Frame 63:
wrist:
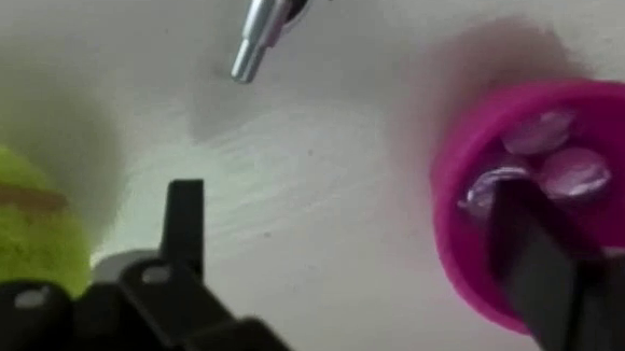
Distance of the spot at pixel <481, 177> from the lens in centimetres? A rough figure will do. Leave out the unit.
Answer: 19
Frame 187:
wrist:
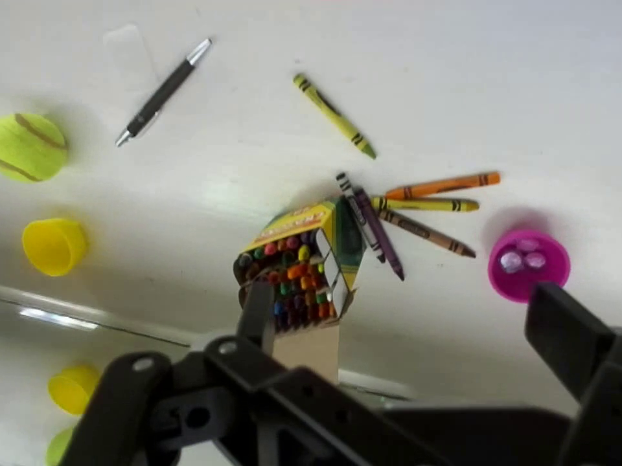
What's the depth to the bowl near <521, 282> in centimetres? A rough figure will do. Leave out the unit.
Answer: 39
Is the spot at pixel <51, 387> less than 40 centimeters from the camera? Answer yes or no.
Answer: No.
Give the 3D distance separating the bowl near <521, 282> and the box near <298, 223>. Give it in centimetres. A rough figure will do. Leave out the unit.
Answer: 19
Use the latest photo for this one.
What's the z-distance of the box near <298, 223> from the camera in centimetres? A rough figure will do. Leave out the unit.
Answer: 37
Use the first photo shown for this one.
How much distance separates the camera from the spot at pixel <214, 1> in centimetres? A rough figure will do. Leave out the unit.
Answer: 18
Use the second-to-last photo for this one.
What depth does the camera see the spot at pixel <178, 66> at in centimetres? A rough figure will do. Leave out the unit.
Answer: 19
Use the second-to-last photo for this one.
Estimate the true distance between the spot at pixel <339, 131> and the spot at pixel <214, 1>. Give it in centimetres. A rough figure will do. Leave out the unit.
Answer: 5
